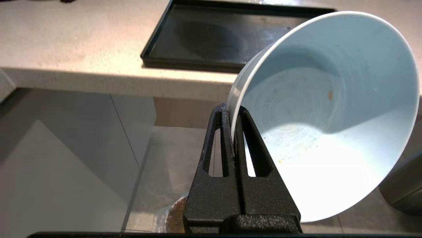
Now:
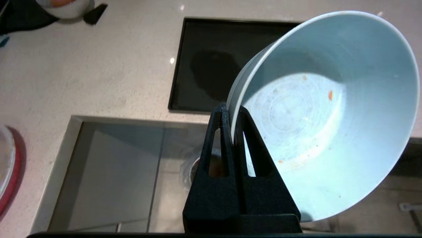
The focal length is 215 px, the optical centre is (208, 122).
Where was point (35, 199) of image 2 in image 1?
out of view
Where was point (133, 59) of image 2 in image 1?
[106, 26]
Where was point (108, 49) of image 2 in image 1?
[79, 18]
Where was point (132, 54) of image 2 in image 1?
[106, 23]
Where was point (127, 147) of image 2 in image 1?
[84, 169]
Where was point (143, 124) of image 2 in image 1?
[103, 86]
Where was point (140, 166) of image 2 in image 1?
[99, 207]
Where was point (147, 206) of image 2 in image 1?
out of view
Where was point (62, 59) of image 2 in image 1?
[15, 21]
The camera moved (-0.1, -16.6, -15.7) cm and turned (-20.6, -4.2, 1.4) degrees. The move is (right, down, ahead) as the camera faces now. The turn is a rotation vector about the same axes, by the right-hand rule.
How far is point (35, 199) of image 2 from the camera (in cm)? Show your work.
Same point in image 1: out of view, so can't triangulate
Estimated depth ≈ 37.6 cm
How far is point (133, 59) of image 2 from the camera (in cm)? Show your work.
Same point in image 1: (106, 26)
Lens distortion: small
With the camera's turn undone = (106, 26) rotated by (20.6, 4.2, -1.4) degrees = (96, -80)
Shift in y = -80 − 59 = -139 px
Pixels from centre = -80 − 122 = -202 px
Depth = (focal length × move down − pixels from centre × move ahead) / shift = (215 × (-16.6) − (-202) × (-15.7)) / (-139) = (-3569 − 3171.4) / (-139) = -6740.4 / (-139) = 48.5 cm
